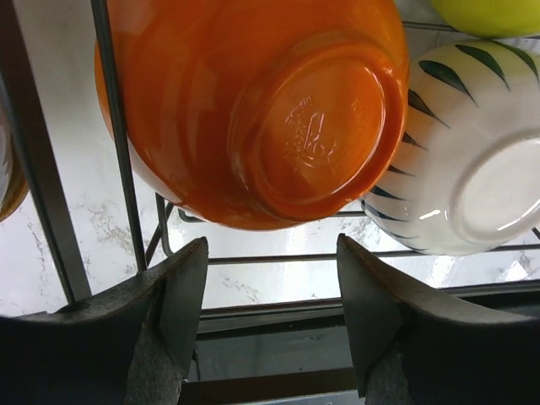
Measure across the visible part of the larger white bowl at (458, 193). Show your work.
Physical size ≈ 9.7 cm
Edges: (451, 45), (451, 254)
Size in the image = 254 - 45 = 209 px
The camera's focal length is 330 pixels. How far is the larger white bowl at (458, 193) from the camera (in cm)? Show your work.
Depth = focal length × physical size / size in the image = 330 × 9.7 / 209 = 15.3 cm
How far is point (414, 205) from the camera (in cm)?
15.3
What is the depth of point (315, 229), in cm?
23.9
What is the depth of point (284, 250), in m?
0.245
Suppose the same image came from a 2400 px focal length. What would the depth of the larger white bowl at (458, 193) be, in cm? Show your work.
Depth = focal length × physical size / size in the image = 2400 × 9.7 / 209 = 111.4 cm
